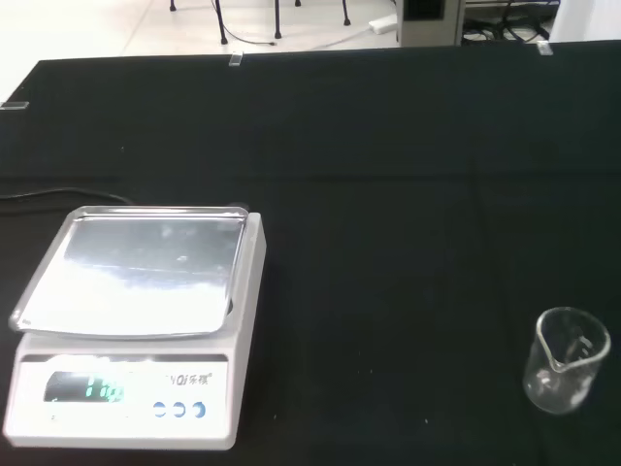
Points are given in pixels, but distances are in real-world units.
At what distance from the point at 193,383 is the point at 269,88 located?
55.0 cm

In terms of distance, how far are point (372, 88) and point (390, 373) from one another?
0.500 meters

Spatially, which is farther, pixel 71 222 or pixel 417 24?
pixel 417 24

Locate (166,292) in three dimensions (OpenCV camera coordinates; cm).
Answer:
(-12.8, 5.1, 51.6)

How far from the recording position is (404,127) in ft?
2.663

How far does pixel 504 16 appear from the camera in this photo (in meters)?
2.399

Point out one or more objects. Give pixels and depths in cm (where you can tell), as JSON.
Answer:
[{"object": "scale", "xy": [137, 321], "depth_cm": 49.4}, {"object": "beaker", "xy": [567, 360]}]

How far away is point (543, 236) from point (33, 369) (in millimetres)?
513

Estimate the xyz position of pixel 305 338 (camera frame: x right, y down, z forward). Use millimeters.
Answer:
(-8, 99, 561)

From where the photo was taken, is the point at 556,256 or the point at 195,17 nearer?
the point at 556,256

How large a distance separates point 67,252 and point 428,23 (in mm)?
1765

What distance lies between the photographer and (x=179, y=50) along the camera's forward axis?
249.1cm

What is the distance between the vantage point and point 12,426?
0.476 m

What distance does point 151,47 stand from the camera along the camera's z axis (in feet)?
8.316

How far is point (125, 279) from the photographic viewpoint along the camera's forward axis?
1.743 ft

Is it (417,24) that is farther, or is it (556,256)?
(417,24)

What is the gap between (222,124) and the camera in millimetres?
839

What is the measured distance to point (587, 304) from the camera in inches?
22.58
